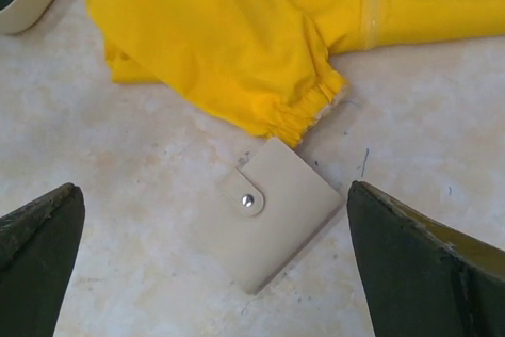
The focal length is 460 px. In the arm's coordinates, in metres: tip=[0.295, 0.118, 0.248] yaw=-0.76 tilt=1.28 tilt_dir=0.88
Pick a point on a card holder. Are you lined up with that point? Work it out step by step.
Card holder: pixel (275, 204)
Spot straight below the gripper: (292, 272)
Offset right in the image ≈ -0.009 m
Offset up in the image ≈ 0.050 m
Image right, in the arm's axes = (cos(yaw), sin(yaw)) = (cos(-0.76), sin(-0.76)) = (0.725, -0.689)
Image up, in the arm's axes = (-sin(yaw), cos(yaw)) = (0.689, 0.725)
Move = offset right × image right + offset up × image up = -0.009 × (0.725, -0.689) + 0.050 × (0.689, 0.725) = (0.028, 0.042) m
Target = tip + move = (0.295, 0.118) + (0.028, 0.042) = (0.323, 0.160) m
Distance to move = √(0.028² + 0.042²) = 0.050 m
Lined up (within 0.02 m)? 0.050 ≥ 0.02, so no
